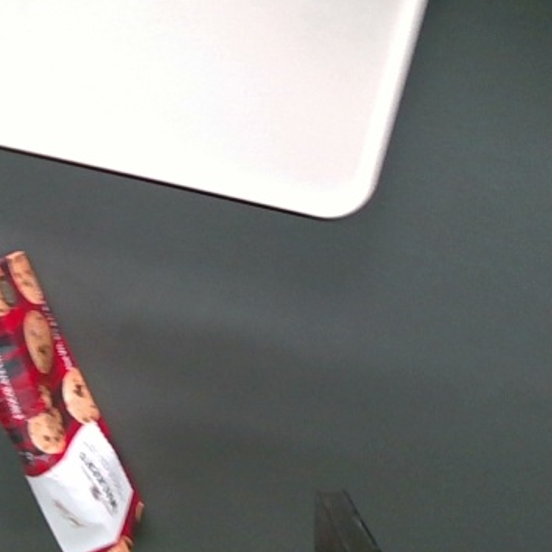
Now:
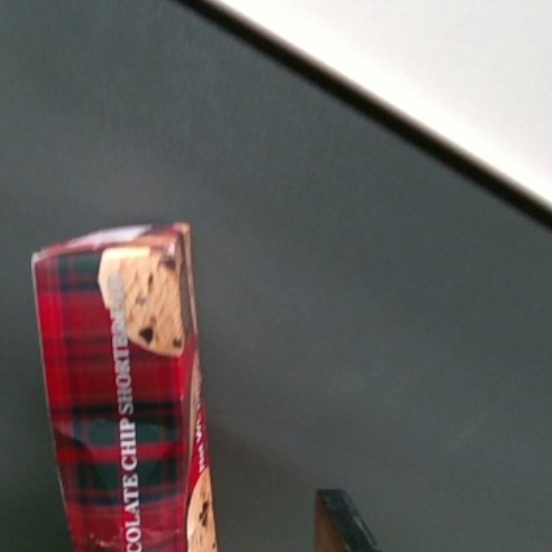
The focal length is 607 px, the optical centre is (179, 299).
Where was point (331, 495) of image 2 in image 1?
on the gripper
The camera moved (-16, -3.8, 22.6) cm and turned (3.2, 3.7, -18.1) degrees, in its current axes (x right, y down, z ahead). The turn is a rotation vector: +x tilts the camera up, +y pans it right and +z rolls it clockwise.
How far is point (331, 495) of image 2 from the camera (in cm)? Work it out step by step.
In image 1: it moves with the camera, so can't triangulate
Depth ≈ 14.1 cm
